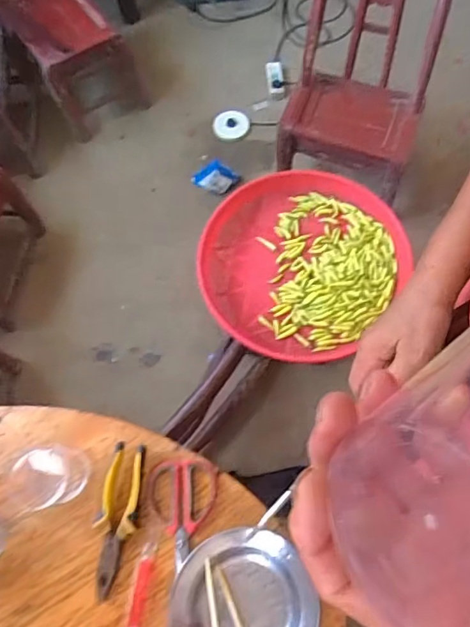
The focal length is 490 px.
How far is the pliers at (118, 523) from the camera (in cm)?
69.8
